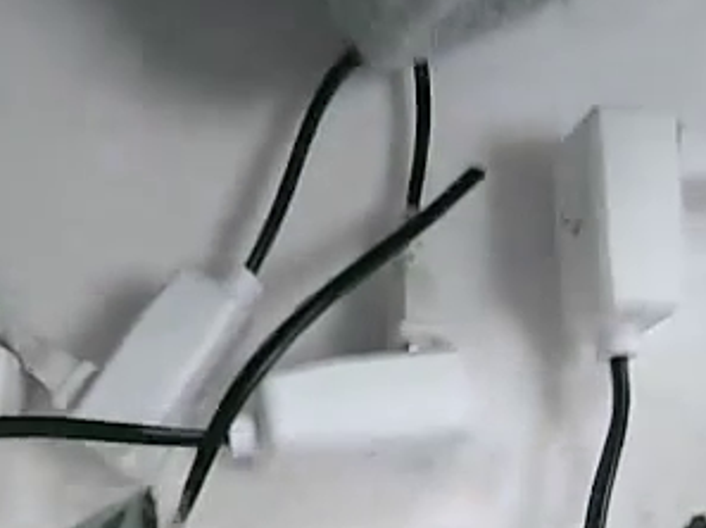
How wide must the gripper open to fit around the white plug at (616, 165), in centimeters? 3.0 cm
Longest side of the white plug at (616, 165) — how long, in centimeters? 5.8 cm
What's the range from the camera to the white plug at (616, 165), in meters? 0.255 m
